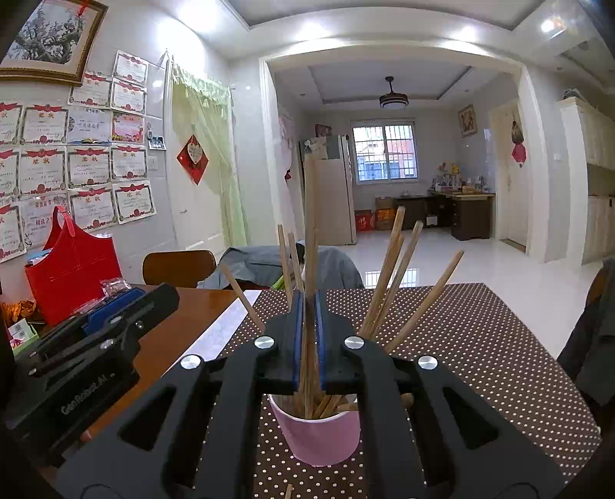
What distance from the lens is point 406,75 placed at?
2.735 meters

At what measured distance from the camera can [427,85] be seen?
3013 mm

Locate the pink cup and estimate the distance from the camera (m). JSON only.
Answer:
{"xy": [318, 433], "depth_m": 0.137}

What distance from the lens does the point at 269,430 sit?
8.19 inches

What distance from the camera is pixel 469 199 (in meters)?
2.877

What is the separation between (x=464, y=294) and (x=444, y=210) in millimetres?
4083

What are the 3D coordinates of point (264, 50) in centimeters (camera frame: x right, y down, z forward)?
(-44.5, -190.9, 186.2)

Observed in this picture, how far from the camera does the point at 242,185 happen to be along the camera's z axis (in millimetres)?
2217

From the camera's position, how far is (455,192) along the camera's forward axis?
3393 mm

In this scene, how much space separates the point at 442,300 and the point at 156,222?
138.2cm

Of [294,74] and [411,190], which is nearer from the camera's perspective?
[294,74]

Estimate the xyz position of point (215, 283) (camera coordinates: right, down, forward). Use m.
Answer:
(-0.293, 0.150, 0.711)

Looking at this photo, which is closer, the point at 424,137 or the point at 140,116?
the point at 140,116

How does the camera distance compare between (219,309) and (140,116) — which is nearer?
(219,309)

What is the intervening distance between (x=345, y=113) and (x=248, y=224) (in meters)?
3.368

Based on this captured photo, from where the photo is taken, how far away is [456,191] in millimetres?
3421

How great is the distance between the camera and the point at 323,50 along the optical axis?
1.806 metres

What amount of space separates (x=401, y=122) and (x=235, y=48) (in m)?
3.557
